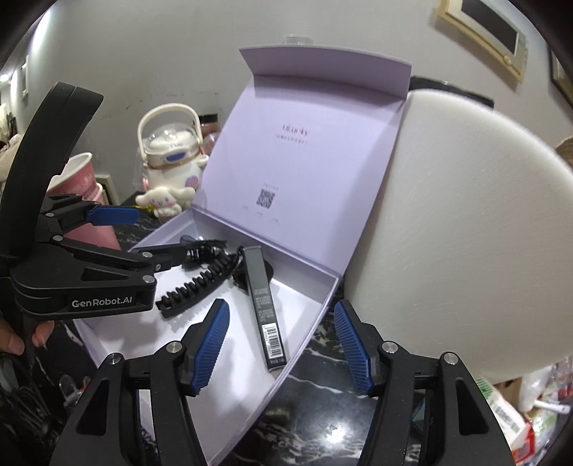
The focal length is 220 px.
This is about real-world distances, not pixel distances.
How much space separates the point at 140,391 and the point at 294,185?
0.280m

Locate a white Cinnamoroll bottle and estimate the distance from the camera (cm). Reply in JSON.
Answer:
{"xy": [172, 161], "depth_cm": 24.3}

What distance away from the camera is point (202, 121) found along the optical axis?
1.343 ft

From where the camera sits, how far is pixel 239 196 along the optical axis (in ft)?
0.852

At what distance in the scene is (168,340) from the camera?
8.04 inches

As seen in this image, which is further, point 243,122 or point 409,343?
point 243,122

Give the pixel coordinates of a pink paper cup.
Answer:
[78,181]

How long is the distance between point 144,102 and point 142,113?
0.037m

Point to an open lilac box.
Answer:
[304,323]

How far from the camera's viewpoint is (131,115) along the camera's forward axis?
0.482 metres

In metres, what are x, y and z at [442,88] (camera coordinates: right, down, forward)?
(0.191, -0.187, 0.161)

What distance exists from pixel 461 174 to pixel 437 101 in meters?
0.064

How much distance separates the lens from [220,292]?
0.257m

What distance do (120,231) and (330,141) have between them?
376 mm

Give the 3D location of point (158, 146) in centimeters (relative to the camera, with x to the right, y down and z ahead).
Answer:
(-16.3, -13.0, 23.7)

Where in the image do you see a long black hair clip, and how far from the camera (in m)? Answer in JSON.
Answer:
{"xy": [195, 283], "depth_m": 0.231}

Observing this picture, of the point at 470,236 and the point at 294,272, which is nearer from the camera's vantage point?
the point at 470,236

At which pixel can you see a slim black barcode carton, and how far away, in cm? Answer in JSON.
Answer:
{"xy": [263, 305], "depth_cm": 19.7}

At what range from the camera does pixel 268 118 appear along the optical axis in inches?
9.77

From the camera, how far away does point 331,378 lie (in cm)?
19.3

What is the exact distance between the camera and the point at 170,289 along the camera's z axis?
25.3 centimetres
